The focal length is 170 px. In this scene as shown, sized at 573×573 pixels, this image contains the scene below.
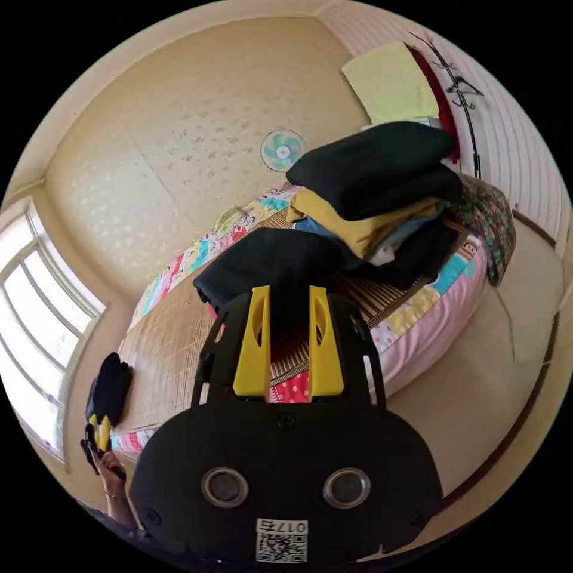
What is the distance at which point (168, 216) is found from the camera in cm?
116.9

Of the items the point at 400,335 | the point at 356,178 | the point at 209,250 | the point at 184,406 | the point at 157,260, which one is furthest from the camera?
the point at 157,260

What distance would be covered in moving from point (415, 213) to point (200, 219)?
5.042 feet

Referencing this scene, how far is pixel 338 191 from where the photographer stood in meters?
0.141

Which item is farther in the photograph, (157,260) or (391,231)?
(157,260)

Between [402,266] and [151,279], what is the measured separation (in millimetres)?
1972

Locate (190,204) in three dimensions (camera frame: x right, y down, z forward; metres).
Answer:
(-0.819, -0.760, 1.180)

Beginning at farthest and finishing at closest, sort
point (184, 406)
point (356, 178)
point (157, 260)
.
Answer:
point (157, 260) → point (184, 406) → point (356, 178)

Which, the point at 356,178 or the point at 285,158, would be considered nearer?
the point at 356,178

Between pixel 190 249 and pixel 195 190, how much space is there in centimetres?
51.3

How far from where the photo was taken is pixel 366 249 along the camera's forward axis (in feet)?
0.683

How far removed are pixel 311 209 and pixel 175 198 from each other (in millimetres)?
1449

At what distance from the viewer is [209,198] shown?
1.206 m

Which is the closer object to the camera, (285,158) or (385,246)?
(385,246)

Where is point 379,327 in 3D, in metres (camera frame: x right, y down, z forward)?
(0.137, 0.050, 0.219)

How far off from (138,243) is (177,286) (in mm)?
979

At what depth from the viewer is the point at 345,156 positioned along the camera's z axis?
0.152 meters

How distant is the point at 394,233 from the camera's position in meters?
0.209

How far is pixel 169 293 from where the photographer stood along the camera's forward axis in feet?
2.712

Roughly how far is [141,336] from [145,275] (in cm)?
103.4

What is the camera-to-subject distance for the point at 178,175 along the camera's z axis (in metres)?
1.016

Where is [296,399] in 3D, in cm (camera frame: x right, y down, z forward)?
(1.6, 14.8, 20.6)

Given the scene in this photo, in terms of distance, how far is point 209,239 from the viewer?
117.5 centimetres
